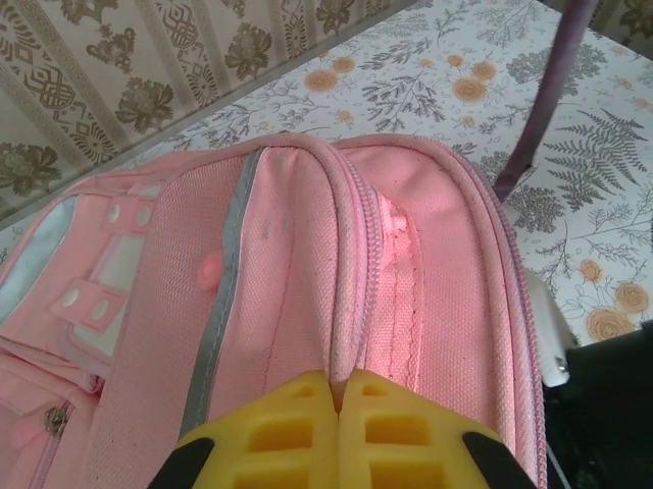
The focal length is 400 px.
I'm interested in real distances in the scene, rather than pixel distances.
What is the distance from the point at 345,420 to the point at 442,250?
62 millimetres

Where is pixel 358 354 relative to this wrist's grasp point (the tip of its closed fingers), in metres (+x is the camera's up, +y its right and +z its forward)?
(0.009, 0.005, -0.003)

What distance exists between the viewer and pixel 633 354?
5.11 inches

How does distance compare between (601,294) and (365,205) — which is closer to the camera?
(365,205)

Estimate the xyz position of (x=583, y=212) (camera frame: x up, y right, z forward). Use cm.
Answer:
(3.3, 25.2, 39.3)

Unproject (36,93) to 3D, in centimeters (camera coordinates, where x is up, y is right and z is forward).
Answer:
(14.2, -27.5, 36.7)

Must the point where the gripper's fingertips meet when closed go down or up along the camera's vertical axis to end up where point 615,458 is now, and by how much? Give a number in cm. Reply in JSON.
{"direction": "down", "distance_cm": 3.2}

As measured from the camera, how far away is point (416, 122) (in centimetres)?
45.5

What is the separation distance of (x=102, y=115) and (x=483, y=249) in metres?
0.446

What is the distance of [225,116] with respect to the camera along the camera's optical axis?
1.534ft

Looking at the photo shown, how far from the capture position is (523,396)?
0.093 m

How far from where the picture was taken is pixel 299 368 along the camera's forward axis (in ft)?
0.325

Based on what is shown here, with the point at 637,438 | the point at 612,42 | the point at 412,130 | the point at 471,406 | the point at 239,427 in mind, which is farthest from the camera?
the point at 612,42

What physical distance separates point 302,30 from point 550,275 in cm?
41.6

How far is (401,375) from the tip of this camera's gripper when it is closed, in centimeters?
1.8

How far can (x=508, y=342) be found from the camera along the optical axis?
0.098 m

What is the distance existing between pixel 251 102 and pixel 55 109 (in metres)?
0.201

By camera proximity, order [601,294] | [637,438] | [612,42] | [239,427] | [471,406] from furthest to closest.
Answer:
[612,42] → [601,294] → [637,438] → [471,406] → [239,427]

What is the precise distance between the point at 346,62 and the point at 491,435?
51.8cm

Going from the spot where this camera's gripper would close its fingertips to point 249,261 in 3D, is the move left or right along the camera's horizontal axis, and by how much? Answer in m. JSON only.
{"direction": "left", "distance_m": 0.026}

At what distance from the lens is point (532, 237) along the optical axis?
381mm

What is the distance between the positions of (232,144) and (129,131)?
12.3cm

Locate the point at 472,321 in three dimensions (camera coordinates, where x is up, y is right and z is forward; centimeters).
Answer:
(-2.0, 3.8, 10.4)

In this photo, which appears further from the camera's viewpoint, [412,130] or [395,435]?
[412,130]

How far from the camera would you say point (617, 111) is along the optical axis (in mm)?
456

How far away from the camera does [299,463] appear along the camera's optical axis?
0.058m

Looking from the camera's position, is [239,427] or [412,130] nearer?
[239,427]
